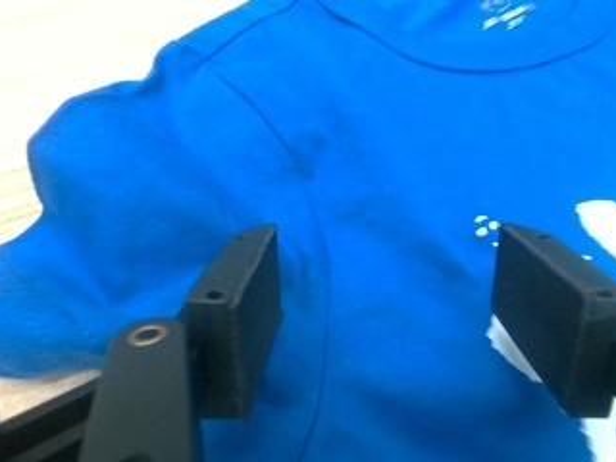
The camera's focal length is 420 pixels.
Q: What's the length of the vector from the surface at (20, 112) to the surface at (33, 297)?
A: 0.085 m.
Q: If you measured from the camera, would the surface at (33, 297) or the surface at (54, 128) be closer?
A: The surface at (33, 297).
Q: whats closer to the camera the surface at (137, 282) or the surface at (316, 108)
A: The surface at (137, 282).
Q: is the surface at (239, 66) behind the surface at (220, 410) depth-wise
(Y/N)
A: Y.
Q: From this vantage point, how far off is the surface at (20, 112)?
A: 0.150 m.
